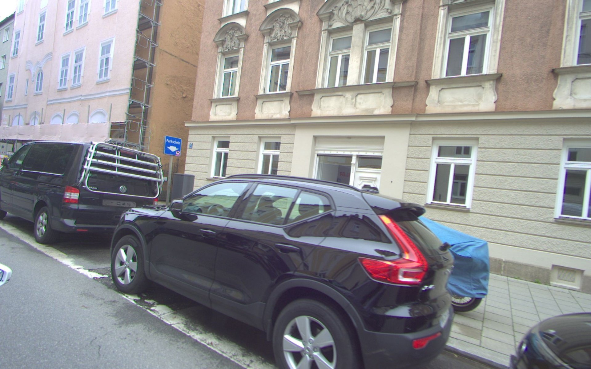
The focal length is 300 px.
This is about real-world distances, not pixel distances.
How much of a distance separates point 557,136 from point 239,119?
10.1 m

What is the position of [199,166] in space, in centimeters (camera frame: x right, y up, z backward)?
(-431, 112, -1349)

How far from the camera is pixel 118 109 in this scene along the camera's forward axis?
587 inches

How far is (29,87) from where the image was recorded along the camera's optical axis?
22.1 m

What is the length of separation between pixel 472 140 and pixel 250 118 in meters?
7.75

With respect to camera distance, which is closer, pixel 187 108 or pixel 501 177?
pixel 501 177

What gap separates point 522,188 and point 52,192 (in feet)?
32.6

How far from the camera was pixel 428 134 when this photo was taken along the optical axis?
8.38 metres

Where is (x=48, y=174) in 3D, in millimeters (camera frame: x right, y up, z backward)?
(-4646, 323, -5691)

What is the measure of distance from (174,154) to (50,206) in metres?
2.64

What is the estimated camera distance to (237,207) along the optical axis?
9.31 feet

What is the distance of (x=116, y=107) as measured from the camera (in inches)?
592

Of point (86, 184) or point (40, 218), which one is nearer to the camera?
point (86, 184)

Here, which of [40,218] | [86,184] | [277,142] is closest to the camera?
[86,184]

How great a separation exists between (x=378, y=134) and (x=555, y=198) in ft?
14.6

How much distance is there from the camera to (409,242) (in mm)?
2227

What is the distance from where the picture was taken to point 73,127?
625 inches

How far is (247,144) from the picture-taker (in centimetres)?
1202

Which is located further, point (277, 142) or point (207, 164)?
point (207, 164)

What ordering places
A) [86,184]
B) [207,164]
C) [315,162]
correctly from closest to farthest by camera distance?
[86,184], [315,162], [207,164]

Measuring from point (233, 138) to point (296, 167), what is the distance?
347 cm

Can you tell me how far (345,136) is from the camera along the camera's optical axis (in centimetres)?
985

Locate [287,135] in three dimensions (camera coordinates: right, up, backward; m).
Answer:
(-0.33, 1.99, -10.97)
